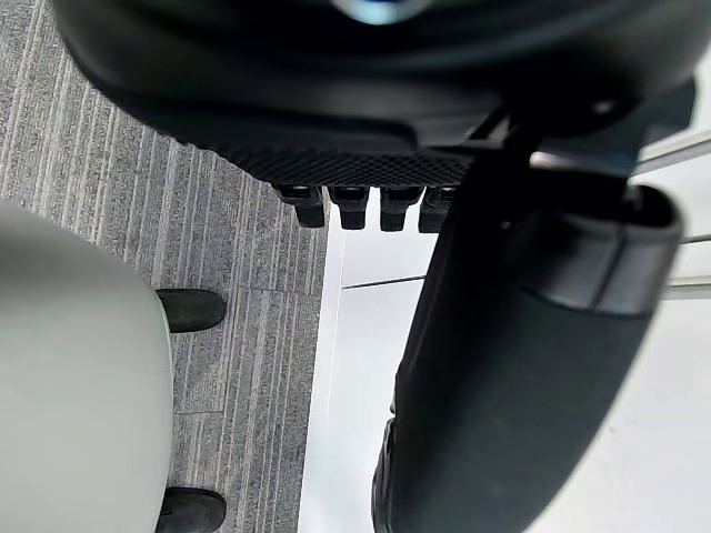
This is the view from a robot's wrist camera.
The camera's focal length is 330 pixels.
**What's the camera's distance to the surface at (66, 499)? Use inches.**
4

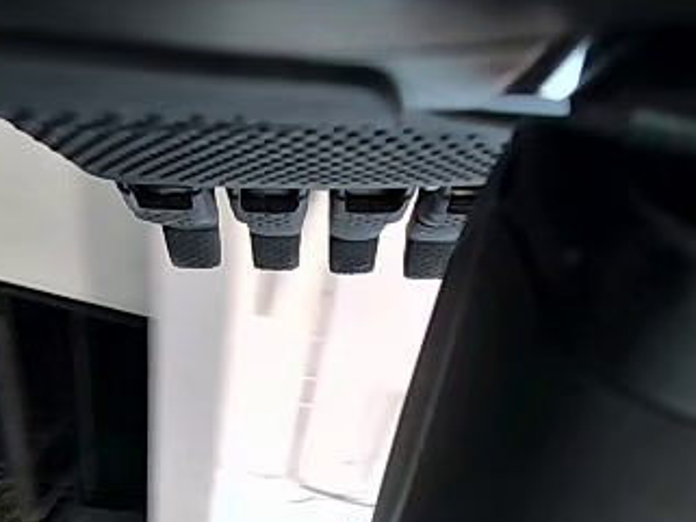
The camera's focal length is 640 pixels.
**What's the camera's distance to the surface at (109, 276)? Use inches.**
14

